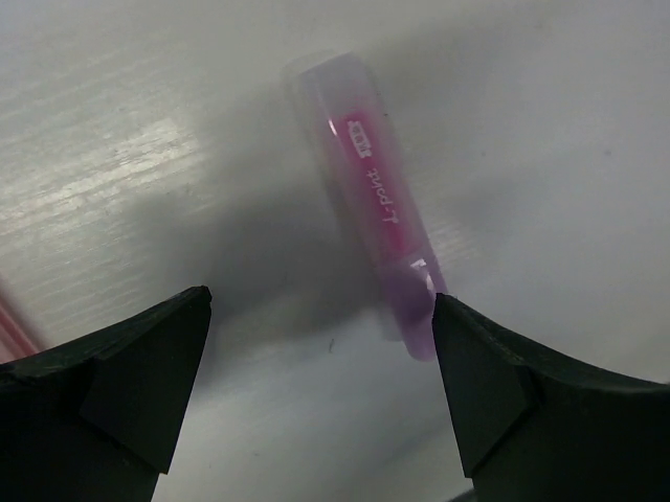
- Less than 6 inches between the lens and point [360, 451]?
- Nope
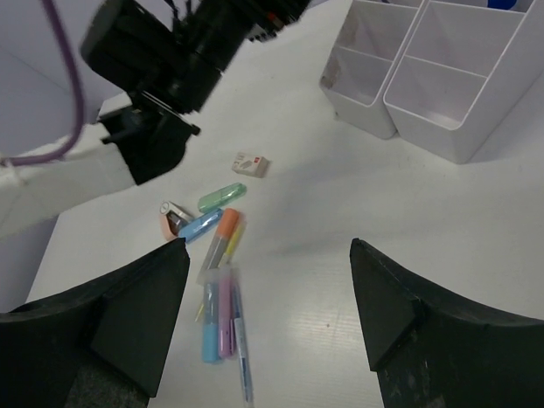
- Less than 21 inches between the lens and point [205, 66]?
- Yep
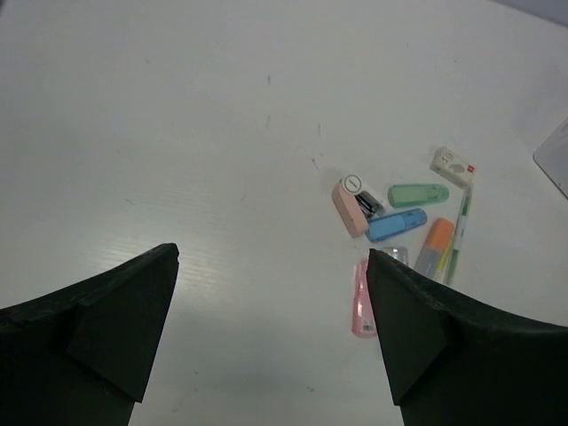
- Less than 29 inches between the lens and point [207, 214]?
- Yep
